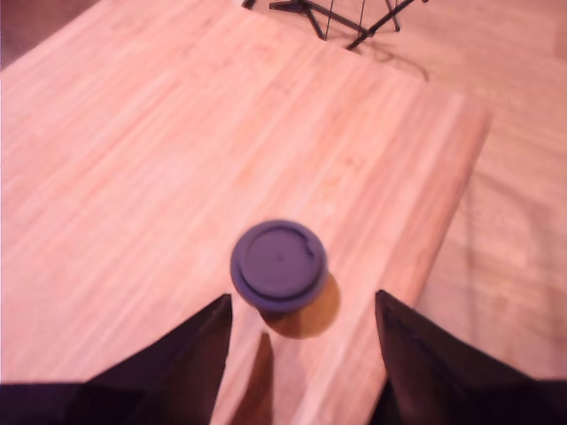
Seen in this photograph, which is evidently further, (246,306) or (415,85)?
(415,85)

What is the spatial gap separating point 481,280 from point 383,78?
0.818 meters

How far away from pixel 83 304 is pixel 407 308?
135 mm

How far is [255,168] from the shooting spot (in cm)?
21.2

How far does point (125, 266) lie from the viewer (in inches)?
7.16

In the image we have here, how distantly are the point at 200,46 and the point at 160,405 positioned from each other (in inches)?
9.20

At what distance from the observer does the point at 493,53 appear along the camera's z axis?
1343 millimetres

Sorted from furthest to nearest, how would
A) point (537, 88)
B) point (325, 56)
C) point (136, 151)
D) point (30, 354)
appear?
1. point (537, 88)
2. point (325, 56)
3. point (136, 151)
4. point (30, 354)

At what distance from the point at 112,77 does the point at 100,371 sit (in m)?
0.168

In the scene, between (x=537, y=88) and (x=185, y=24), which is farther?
(x=537, y=88)

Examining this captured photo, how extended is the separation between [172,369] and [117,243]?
119mm

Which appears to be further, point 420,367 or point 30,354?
point 30,354

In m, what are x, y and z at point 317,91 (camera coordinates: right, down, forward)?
(0.019, -0.076, 0.243)

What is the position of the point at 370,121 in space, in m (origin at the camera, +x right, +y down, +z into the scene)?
(0.049, -0.055, 0.233)

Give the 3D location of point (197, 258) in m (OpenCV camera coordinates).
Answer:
(-0.041, 0.019, 0.185)

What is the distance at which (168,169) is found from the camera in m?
0.209

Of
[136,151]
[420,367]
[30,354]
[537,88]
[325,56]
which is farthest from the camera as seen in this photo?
[537,88]

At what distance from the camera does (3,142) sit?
21.2 cm

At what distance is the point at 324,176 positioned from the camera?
8.36 inches

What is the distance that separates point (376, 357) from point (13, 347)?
14.9cm

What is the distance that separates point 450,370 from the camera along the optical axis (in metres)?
0.079

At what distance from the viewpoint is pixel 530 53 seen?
4.414ft

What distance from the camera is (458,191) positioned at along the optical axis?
213mm
